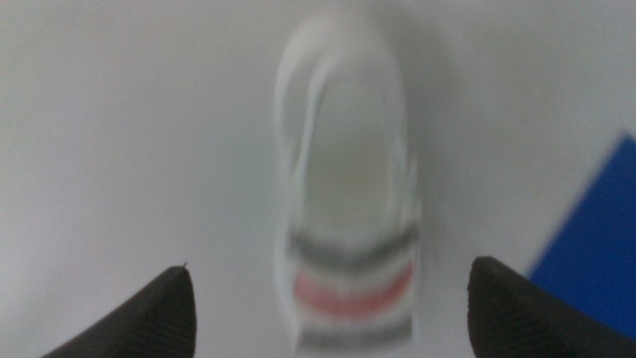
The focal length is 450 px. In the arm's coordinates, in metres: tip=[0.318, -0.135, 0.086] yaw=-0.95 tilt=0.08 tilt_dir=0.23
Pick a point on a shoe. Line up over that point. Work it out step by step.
Shoe: pixel (347, 188)
Where the gripper would land: (325, 208)
Error right in the picture ≈ 0.009 m
Error up in the picture ≈ 0.007 m
Picture right, in the arm's axes = (cos(yaw), sin(yaw)) = (cos(-0.95), sin(-0.95)) = (0.582, -0.813)
Picture up, in the arm's axes = (-sin(yaw), cos(yaw)) = (0.813, 0.582)
Move = error right * picture right + error up * picture up = 0.009 * (0.582, -0.813) + 0.007 * (0.813, 0.582) = (0.011, -0.003) m
Goal = tip + move = (0.318, -0.135) + (0.011, -0.003) = (0.329, -0.138) m
Length of the move = sqrt(0.011^2 + (-0.003)^2) = 0.011 m
Lined up to begin with (within 0.02 m)? 0.011 < 0.02, so yes
